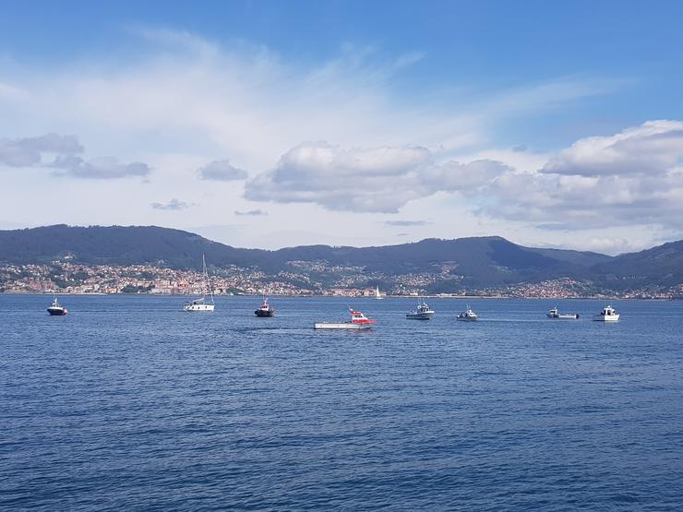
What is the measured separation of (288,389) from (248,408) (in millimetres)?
8799

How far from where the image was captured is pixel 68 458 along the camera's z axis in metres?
38.0

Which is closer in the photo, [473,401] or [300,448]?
[300,448]

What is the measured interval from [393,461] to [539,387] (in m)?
29.4

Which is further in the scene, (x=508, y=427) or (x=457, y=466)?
(x=508, y=427)

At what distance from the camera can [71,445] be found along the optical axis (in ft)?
133

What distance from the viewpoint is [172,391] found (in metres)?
59.9

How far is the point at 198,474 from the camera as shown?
3572cm

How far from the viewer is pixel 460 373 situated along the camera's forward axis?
73.1m

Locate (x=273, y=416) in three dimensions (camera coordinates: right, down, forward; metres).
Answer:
(-4.86, 11.51, 49.53)

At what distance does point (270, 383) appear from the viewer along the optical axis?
65.0 metres

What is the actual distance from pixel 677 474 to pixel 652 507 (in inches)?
229

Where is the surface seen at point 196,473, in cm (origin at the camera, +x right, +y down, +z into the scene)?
(-754, 1130, 3584)

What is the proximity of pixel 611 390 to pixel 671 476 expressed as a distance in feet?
87.6

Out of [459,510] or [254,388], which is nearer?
[459,510]

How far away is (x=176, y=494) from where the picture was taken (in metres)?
32.9

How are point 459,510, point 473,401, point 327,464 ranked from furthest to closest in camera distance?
point 473,401, point 327,464, point 459,510

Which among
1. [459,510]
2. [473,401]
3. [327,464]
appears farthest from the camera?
[473,401]

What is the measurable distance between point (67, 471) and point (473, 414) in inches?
1102

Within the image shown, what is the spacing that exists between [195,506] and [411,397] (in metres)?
29.2

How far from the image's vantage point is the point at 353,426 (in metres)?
46.4

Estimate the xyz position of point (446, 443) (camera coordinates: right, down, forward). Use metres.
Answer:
(6.40, 11.44, 42.19)

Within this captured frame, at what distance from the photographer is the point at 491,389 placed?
203 feet
